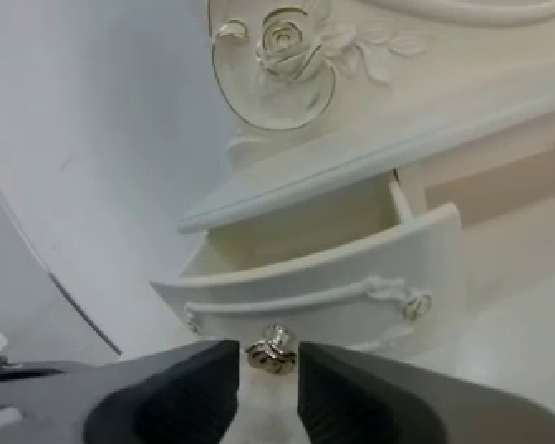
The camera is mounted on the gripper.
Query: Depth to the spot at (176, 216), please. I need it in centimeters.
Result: Maybe 39.9 cm.
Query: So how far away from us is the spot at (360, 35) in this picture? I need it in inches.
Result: I'd say 7.8 in.
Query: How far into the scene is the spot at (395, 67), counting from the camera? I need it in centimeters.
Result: Looks like 20.5 cm.
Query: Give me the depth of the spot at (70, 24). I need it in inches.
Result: Close to 10.5 in.
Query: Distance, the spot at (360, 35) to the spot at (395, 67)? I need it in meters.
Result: Best guess: 0.044 m.
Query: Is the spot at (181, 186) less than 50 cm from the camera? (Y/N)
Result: Y
